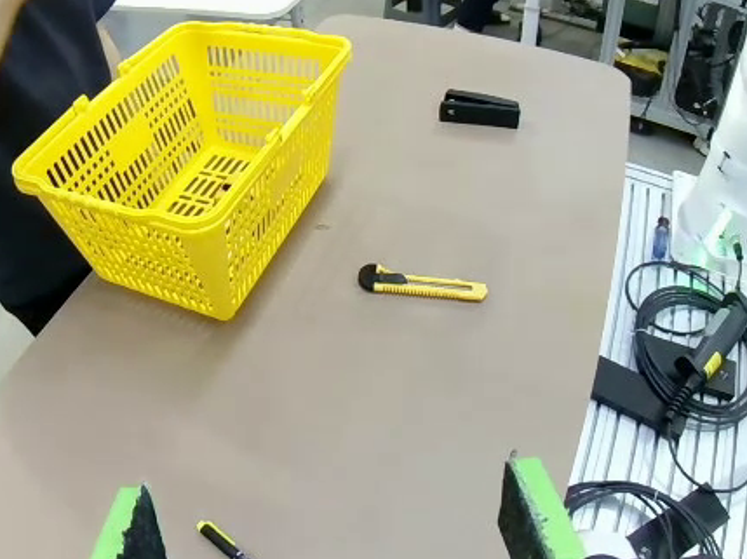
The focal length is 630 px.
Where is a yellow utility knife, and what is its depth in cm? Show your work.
Location: (373, 277)
Opposite edges: (359, 276), (486, 292)
Apparent span = sqrt((486 - 359)**2 + (292 - 276)**2) = 128 px
Actual span ~ 14.5 cm
Depth = focal length * actual span / apparent span = 630 * 14.5 / 128 = 71.4 cm
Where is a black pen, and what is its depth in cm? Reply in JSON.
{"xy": [215, 537], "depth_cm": 52.9}
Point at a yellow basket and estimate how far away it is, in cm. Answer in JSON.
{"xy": [176, 176], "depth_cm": 84.4}
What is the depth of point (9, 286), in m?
0.886
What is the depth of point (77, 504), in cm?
56.8
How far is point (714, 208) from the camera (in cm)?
82.1
